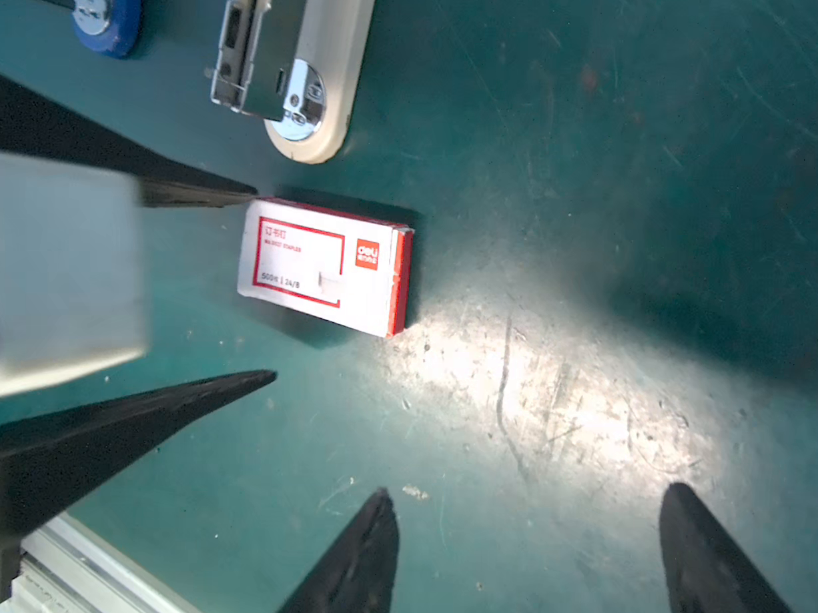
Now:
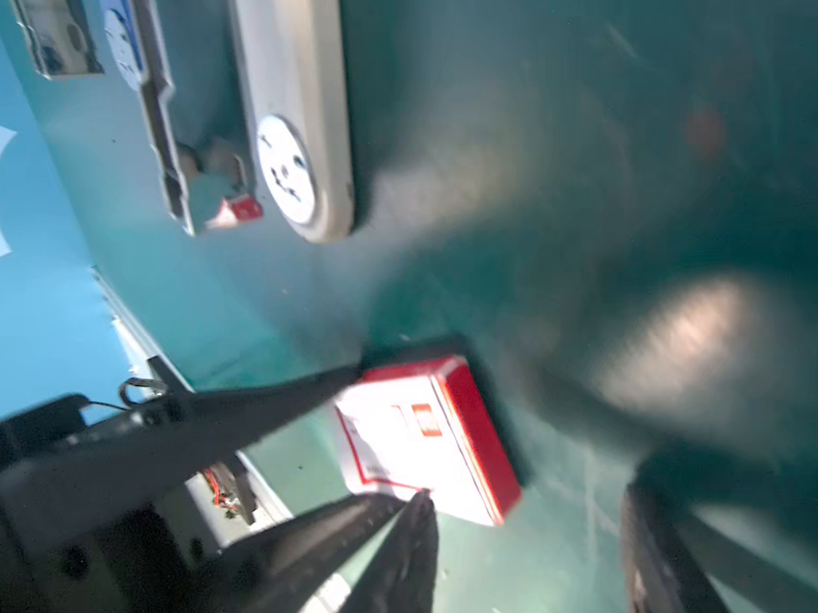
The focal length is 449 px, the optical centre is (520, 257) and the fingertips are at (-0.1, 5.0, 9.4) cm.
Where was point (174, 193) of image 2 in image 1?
[233, 85]
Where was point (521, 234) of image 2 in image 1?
[483, 140]
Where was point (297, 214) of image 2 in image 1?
[292, 131]
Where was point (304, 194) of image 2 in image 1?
[309, 119]
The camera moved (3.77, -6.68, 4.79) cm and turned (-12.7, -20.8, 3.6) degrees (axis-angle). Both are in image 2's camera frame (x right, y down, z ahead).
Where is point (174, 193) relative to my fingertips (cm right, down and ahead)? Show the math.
Same point in image 1: (233, 85)
Lens distortion: small
Without the rotation = (233, 85) rotated by (12.7, 20.8, -3.6) degrees = (397, 9)
Disparity in x = 397 - 174 = 223 px
Pixels from centre = 397 - 520 = -123 px
Depth = (focal length × move right - pixels from centre × move ahead) / disparity = (449 × 3.77 - (-123) × 4.79) / 223 = (1692.73 - (-589.17)) / 223 = 2281.9 / 223 = 10.2 cm
Right of the camera = (x - centre x) × depth / focal length = (174 - 520) × 10.2 / 449 = -7.9 cm
Down from the camera = (y - centre y) × depth / focal length = (193 - 257) × 10.2 / 449 = -1.5 cm
From the fingertips = (right, down, depth) - fingertips = (-7.9, -1.5, 10.2) - (-0.1, 5.0, 9.4) = (-7.8, -6.5, 0.8) cm
Would closing now pinch that exact spot? no
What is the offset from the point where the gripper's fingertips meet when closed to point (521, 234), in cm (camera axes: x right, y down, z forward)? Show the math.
Same point in image 1: (483, 140)
Lens distortion: small
Without the rotation = (483, 140) rotated by (12.7, 20.8, -3.6) degrees = (642, 15)
Disparity in y = 15 - 234 = -219 px
Pixels from centre = 15 - 257 = -242 px
Depth = (focal length × move down - pixels from centre × move ahead) / disparity = (449 × (-6.68) - (-242) × 4.79) / (-219) = (-2999.32 - (-1159.18)) / (-219) = -1840.14 / (-219) = 8.4 cm
Right of the camera = (x - centre x) × depth / focal length = (521 - 520) × 8.4 / 449 = 0.0 cm
Down from the camera = (y - centre y) × depth / focal length = (234 - 257) × 8.4 / 449 = -0.4 cm
From the fingertips = (right, down, depth) - fingertips = (0.0, -0.4, 8.4) - (-0.1, 5.0, 9.4) = (0.1, -5.4, -1.0) cm
Would closing now pinch that exact spot? no
